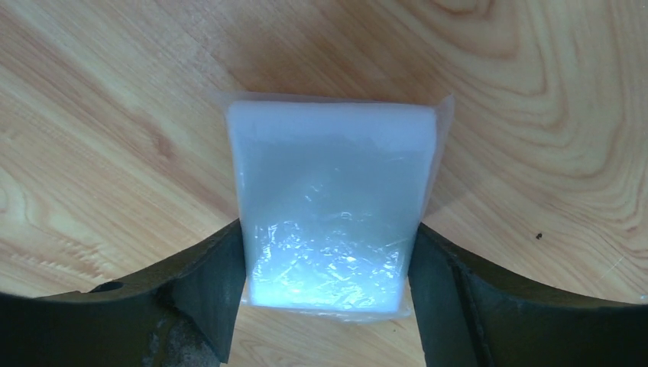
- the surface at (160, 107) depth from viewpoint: 12 cm.
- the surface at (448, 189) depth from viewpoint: 14 cm.
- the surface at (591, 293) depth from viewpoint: 18 cm.
